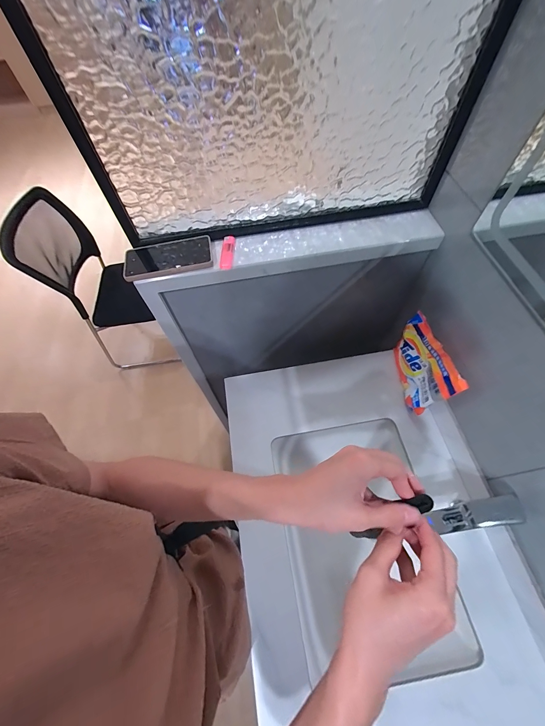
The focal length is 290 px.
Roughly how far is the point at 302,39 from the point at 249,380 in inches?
24.04

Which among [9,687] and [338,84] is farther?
[338,84]

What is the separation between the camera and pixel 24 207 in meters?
1.09

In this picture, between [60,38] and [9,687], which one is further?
[60,38]

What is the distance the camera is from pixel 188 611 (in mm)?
333

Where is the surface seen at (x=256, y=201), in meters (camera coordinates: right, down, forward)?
(-0.030, -0.297, 0.533)

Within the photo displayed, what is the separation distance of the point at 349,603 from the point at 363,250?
544mm

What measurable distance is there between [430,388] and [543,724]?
53.1 cm

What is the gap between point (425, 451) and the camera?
25.57 inches

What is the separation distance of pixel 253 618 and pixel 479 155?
961 millimetres

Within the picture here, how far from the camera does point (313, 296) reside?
67.6 centimetres

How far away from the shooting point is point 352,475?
0.939 feet

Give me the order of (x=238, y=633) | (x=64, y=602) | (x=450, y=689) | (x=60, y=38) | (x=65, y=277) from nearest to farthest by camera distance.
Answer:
(x=64, y=602) < (x=60, y=38) < (x=238, y=633) < (x=450, y=689) < (x=65, y=277)

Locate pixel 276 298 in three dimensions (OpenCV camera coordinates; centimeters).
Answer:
(0.9, -14.6, 65.3)

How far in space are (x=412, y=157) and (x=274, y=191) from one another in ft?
0.85

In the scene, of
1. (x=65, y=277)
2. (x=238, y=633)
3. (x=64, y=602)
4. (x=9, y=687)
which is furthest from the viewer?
(x=65, y=277)

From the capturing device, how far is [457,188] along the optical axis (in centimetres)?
55.8

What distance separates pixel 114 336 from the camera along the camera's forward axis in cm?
154.0

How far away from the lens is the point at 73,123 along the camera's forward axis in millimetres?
378

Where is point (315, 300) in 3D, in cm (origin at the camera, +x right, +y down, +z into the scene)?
(10.1, -14.9, 68.7)

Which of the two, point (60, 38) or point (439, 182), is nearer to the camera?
point (60, 38)

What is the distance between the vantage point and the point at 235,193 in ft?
1.68

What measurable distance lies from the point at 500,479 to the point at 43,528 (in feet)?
2.25
